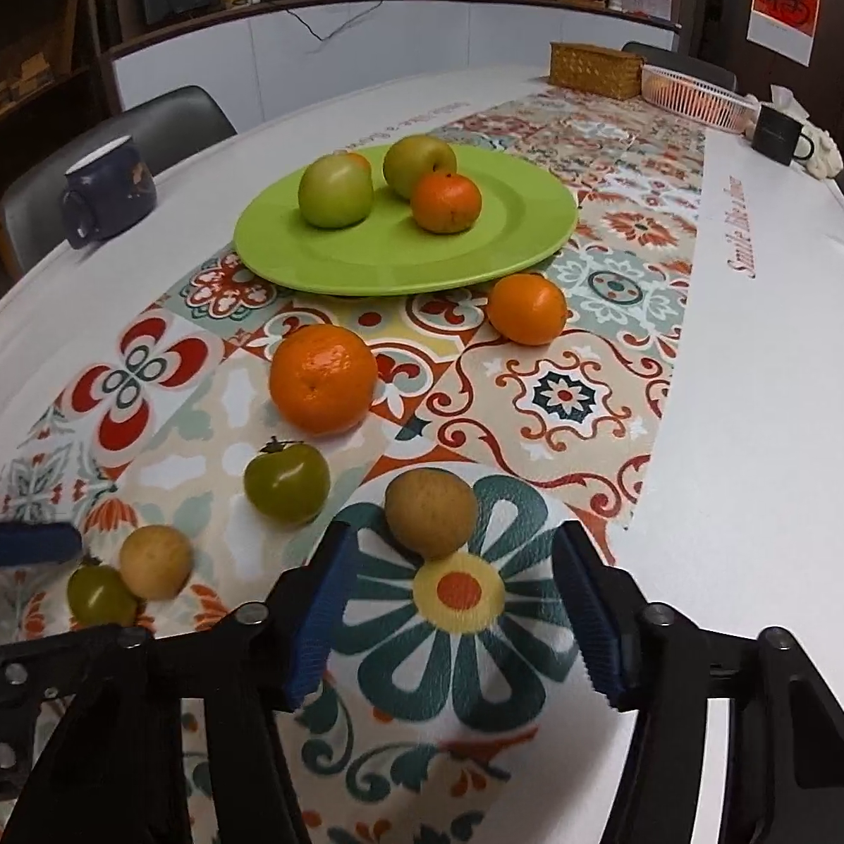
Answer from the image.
Could a parallel gripper set to 0.047 m close around the brown round fruit near (431, 505)? Answer yes or no.
Yes.

Length of the straight line joining the brown round fruit near (431, 505) and the black mug near (121, 173)?
Just about 0.409 m.

What's nearer the camera in this picture, the wicker box near (591, 68) or the green plate?
Pretty sure it's the green plate.

